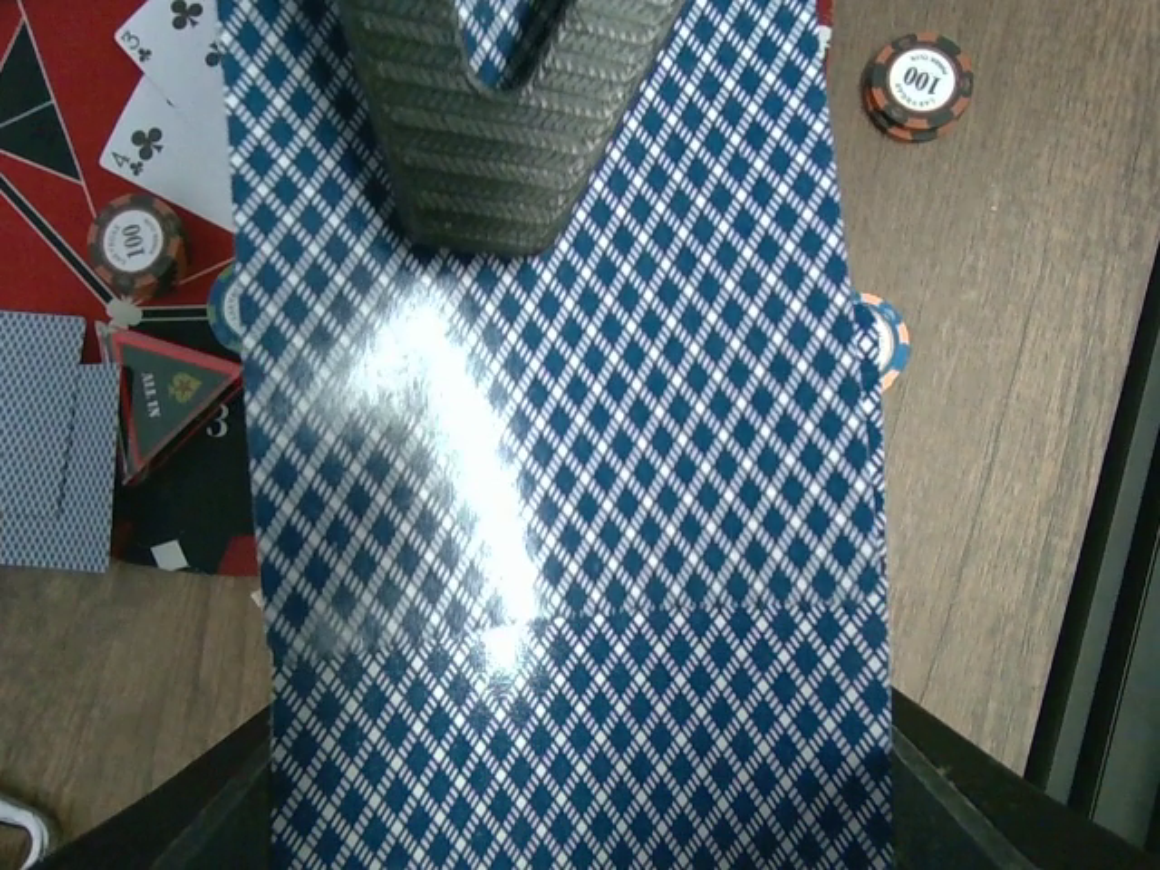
Side to side, the width of the chip near (135, 234) is about 4.2 cm.
Looking through the camera, the chip near (135, 234) is about 28.9 cm away.
